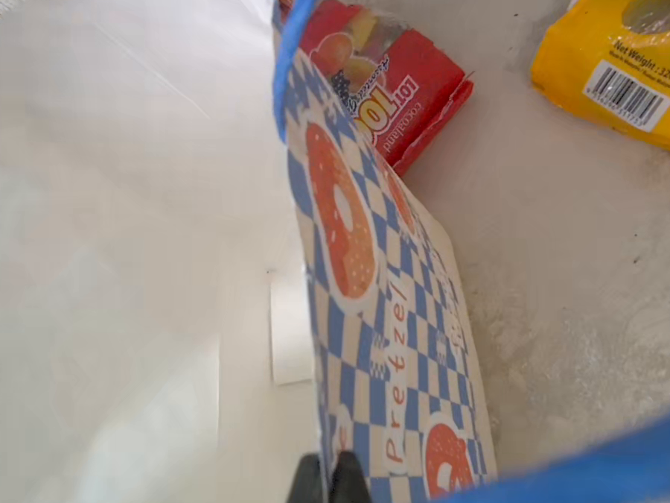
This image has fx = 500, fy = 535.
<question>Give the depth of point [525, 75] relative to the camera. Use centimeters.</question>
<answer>From the viewpoint of this photo, point [525, 75] is 39.0 centimeters away.</answer>
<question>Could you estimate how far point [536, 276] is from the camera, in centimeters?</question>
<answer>The camera sees point [536, 276] at a depth of 34.5 centimeters.</answer>
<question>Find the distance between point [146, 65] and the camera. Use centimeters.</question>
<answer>The distance between the lens and point [146, 65] is 20.3 centimeters.</answer>
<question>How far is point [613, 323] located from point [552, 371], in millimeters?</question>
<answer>Going straight from point [613, 323] to point [552, 371] covers 46 millimeters.</answer>
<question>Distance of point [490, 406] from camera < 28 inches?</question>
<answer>yes</answer>
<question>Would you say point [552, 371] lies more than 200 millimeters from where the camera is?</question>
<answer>yes</answer>
